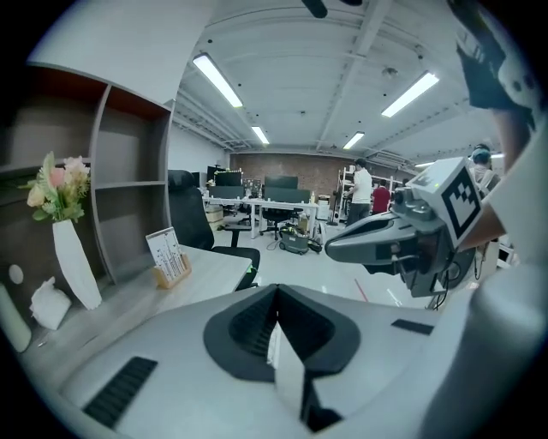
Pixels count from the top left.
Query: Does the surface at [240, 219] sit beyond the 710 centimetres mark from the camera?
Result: no
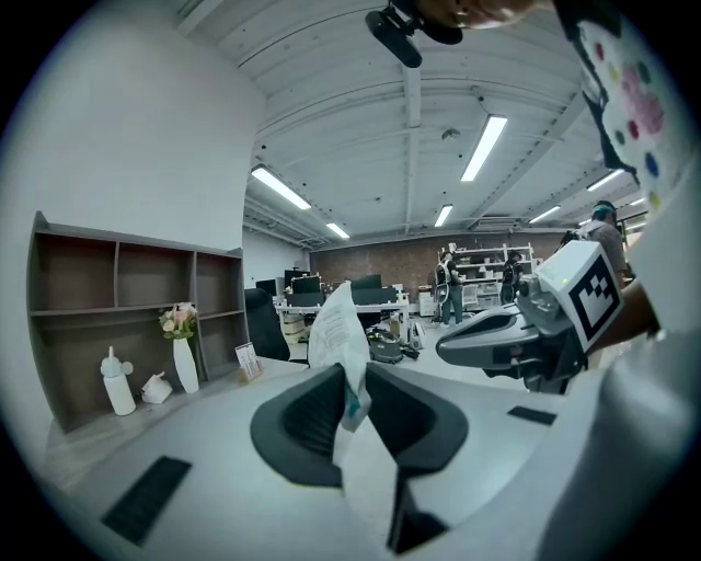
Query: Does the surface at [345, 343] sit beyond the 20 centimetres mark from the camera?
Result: no
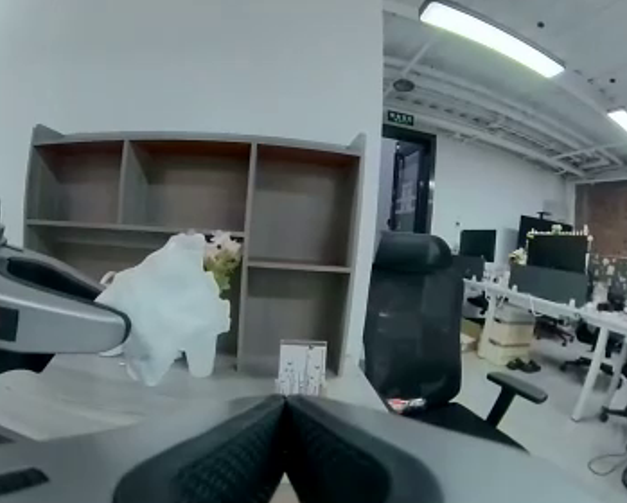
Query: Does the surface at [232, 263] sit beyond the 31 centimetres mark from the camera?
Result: yes
